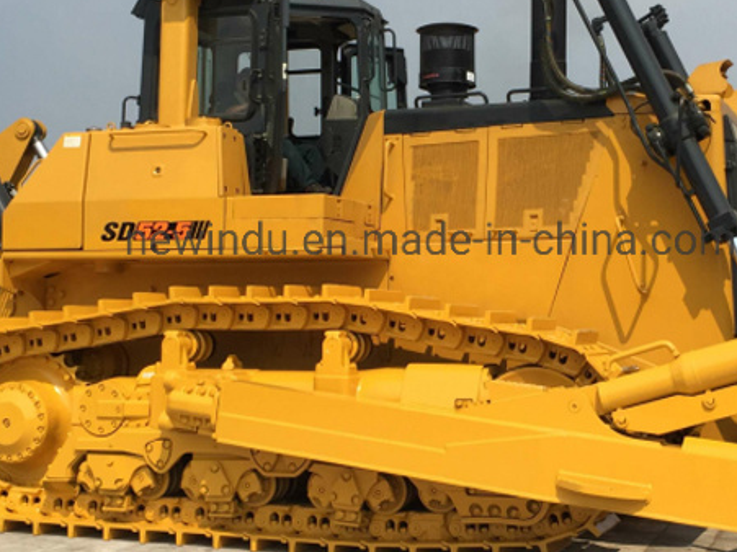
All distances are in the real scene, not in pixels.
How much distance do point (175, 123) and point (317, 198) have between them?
1.46 metres

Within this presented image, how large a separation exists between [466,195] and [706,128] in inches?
71.3

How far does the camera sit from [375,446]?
281 inches

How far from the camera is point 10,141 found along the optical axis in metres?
10.8

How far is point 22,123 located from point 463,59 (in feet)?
14.5

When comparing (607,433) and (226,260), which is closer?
(607,433)

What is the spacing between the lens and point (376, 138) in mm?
8528

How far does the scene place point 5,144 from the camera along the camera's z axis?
35.5ft

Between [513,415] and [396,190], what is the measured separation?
224 cm

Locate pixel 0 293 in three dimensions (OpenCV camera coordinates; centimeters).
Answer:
(-292, 13, 930)

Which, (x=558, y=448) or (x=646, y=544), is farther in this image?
(x=646, y=544)

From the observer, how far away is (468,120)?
836 centimetres

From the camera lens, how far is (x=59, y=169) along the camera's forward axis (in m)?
8.59

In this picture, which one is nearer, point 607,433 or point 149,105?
point 607,433

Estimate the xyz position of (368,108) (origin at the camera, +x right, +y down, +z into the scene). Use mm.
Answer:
(1, -1259, 8579)

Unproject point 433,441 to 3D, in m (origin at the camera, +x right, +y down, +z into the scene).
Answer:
(0.40, 1.01, 7.00)

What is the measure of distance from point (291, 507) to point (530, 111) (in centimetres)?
324

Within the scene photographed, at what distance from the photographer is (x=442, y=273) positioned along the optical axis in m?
8.26

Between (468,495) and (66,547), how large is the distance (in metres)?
2.89

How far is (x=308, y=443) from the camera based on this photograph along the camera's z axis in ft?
24.0

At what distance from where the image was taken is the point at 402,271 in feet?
27.5
